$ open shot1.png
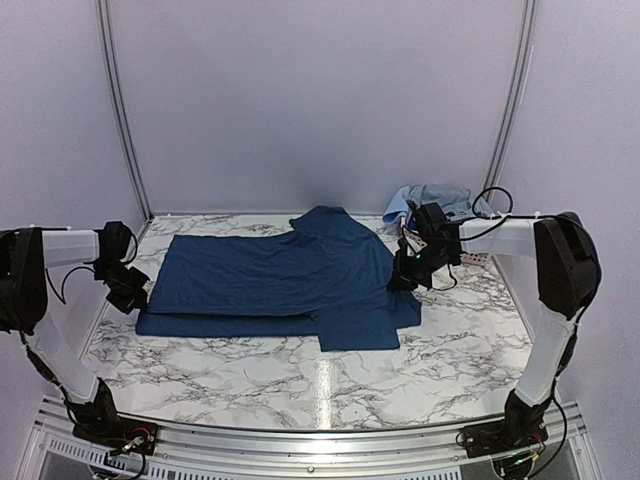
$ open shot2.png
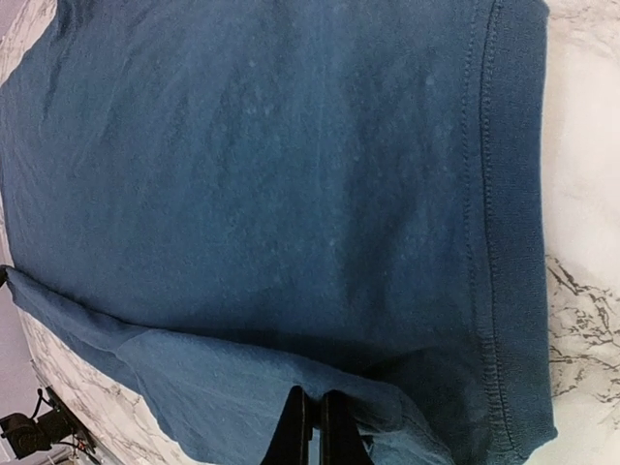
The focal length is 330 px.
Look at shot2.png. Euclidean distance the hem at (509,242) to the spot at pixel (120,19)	25 cm
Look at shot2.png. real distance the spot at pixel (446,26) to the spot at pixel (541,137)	5 cm
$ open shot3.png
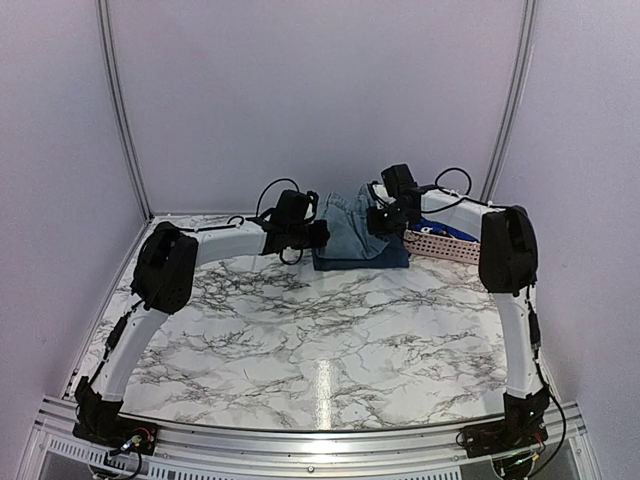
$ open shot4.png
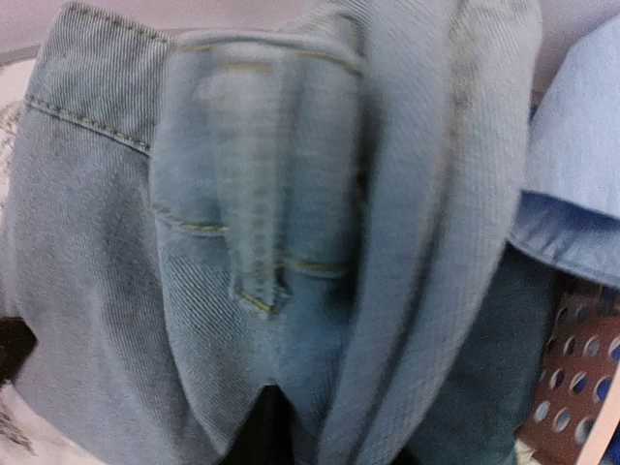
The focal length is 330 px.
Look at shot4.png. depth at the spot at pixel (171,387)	10 cm
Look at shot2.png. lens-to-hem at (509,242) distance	9 cm
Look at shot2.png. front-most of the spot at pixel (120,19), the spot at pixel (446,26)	the spot at pixel (446,26)
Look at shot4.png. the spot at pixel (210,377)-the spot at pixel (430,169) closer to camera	the spot at pixel (430,169)
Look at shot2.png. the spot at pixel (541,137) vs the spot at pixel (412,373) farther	the spot at pixel (412,373)
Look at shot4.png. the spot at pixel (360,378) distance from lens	7 cm
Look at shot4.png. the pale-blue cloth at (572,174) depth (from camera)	8 cm
